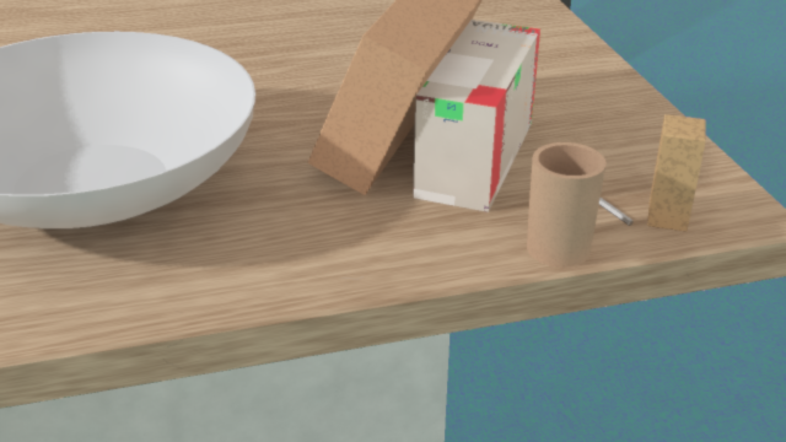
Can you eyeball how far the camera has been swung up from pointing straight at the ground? 56°
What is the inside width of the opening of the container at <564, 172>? 3.3 cm
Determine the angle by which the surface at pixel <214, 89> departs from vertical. 38°
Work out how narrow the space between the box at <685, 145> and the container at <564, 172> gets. 4.1 cm
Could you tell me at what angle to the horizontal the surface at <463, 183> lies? 90°
